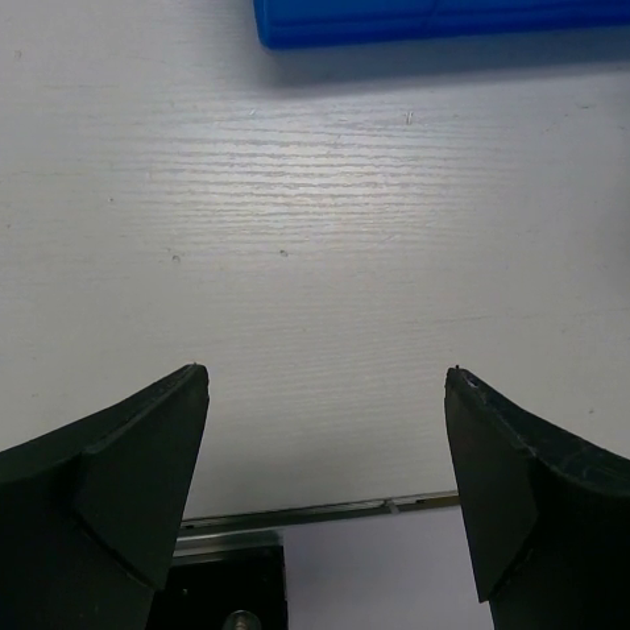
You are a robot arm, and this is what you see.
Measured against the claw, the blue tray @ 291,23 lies left.
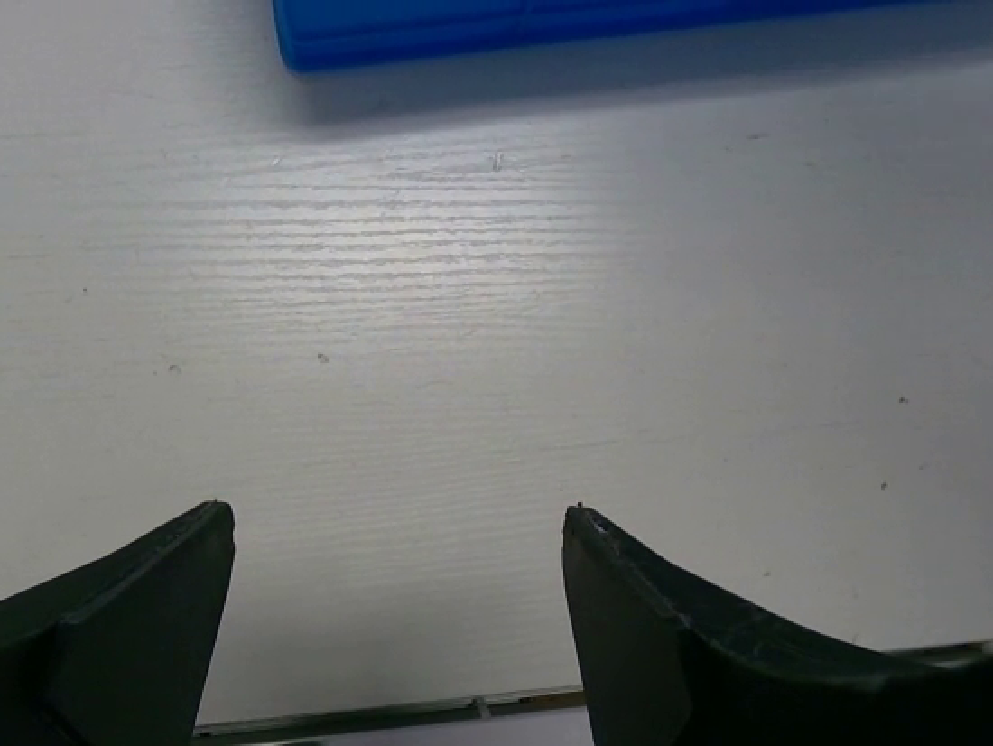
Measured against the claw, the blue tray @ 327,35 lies left.
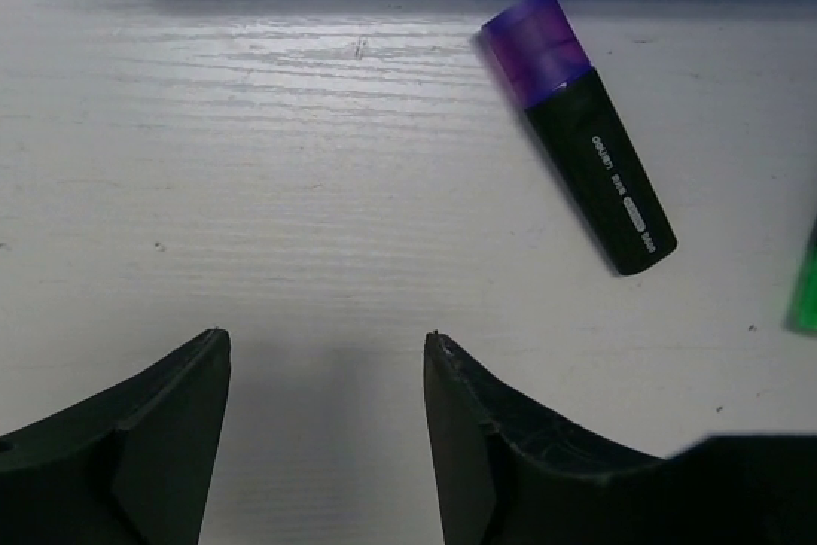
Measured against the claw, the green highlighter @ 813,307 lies right.
